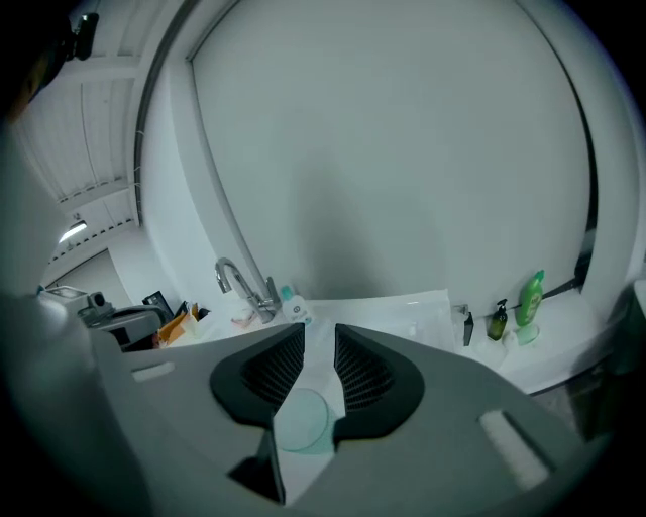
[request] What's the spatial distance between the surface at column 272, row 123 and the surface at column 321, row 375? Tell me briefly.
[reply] roughly 76.1 centimetres
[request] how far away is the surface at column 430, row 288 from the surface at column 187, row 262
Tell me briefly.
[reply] Around 150.2 centimetres.
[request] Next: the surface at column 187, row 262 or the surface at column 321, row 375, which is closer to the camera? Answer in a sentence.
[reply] The surface at column 321, row 375 is the nearer one.
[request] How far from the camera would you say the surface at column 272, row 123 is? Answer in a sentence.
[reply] It's roughly 43.1 centimetres from the lens.
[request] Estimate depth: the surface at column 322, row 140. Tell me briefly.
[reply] Somewhere near 39.9 centimetres.
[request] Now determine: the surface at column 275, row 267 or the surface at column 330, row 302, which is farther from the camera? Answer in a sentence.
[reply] The surface at column 275, row 267 is more distant.
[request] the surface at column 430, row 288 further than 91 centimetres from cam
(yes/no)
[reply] no
